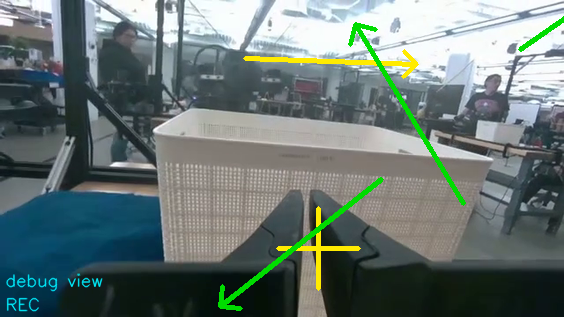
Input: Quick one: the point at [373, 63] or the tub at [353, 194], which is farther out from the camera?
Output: the point at [373, 63]
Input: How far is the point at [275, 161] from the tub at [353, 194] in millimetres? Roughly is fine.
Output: roughly 89 mm
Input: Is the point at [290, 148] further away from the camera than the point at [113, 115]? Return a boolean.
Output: false
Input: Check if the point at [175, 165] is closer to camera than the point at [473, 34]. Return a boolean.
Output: true
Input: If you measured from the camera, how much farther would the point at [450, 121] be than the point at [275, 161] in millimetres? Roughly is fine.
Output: roughly 3222 mm
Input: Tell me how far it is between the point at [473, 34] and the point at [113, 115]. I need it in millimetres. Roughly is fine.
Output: roughly 4716 mm
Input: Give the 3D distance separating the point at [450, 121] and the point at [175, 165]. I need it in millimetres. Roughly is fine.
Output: roughly 3916 mm
